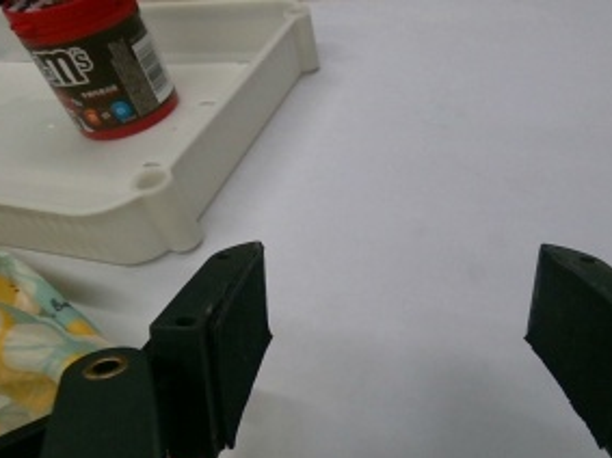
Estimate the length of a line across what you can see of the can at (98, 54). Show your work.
Real size ≈ 5.9 cm
Opposite edges: (45, 78), (146, 33)
Size in the image = √((146 - 45)² + (78 - 33)²) = 111 px
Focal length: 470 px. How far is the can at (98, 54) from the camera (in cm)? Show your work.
Depth = focal length × real size / size in the image = 470 × 5.9 / 111 = 25.0 cm
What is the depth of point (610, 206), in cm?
19.4
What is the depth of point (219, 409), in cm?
7.6
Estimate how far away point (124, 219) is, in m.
0.185
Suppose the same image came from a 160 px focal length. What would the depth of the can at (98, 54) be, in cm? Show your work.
Depth = focal length × real size / size in the image = 160 × 5.9 / 111 = 8.5 cm
